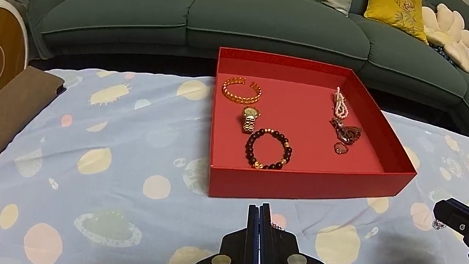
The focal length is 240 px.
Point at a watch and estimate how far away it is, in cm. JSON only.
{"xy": [250, 113], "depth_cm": 31.1}
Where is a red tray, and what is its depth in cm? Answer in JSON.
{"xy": [295, 104], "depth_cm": 37.7}
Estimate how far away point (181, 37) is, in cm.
78.2
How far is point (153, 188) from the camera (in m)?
0.232
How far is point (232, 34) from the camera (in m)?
0.775
